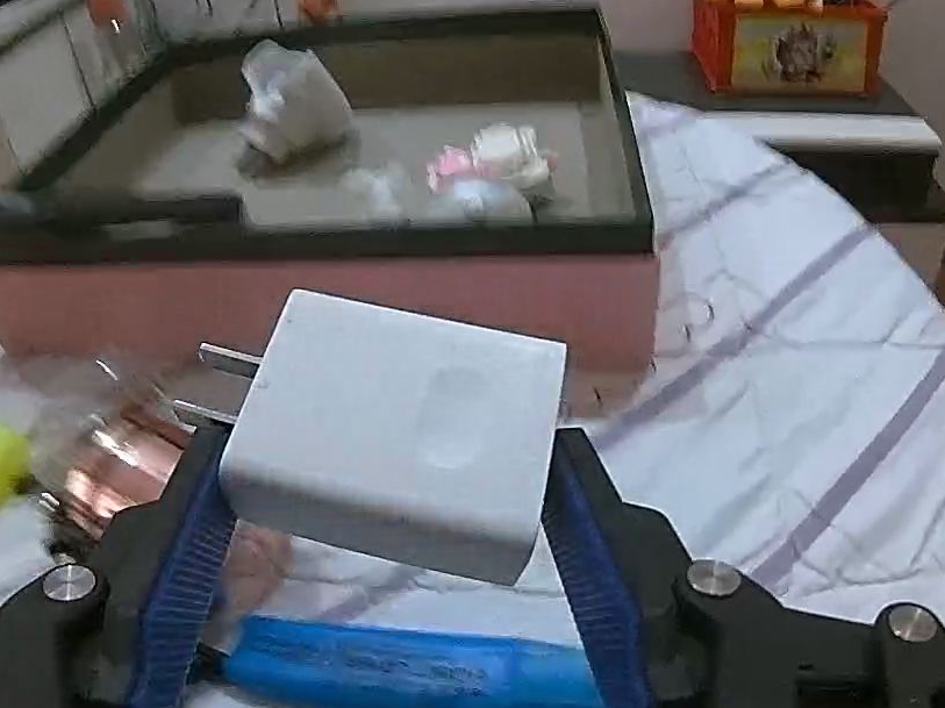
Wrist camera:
Is the square white charger more than 10 cm wide, edge to edge? Answer in JSON.
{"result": false}
